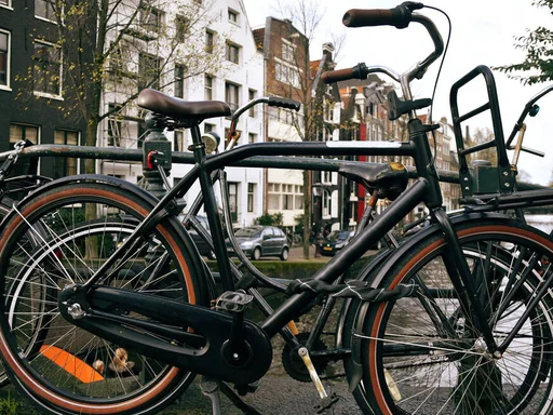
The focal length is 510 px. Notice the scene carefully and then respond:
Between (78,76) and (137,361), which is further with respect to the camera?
(78,76)

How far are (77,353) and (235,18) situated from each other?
99.8 feet

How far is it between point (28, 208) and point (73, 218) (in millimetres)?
169

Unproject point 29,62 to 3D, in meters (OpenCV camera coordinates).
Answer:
(-8.68, -5.12, 18.32)

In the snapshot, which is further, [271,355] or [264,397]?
[264,397]

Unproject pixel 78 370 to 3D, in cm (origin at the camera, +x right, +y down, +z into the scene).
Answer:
(-82, 67, 215)

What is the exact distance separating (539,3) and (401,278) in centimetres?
901

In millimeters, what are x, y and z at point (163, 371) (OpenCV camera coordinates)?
(-421, 612, 1932)

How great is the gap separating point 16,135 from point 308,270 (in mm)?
18409

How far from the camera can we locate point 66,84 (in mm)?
15654

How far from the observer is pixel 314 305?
2009 millimetres

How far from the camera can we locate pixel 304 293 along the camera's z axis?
1826 mm

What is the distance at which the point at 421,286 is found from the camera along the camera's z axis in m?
1.93

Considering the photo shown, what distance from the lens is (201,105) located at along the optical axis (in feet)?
6.33

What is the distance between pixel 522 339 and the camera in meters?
1.84

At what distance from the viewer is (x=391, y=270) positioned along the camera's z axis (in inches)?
67.4

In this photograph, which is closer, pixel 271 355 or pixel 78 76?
pixel 271 355

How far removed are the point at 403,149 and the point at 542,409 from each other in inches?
41.4

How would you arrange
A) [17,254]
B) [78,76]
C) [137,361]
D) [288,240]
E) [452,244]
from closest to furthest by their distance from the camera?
[452,244]
[17,254]
[137,361]
[78,76]
[288,240]

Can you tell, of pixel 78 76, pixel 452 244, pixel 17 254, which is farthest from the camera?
pixel 78 76

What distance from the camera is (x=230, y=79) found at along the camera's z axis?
2843 cm

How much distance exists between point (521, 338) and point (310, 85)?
70.4ft

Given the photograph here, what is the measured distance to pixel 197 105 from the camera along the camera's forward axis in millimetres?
1933
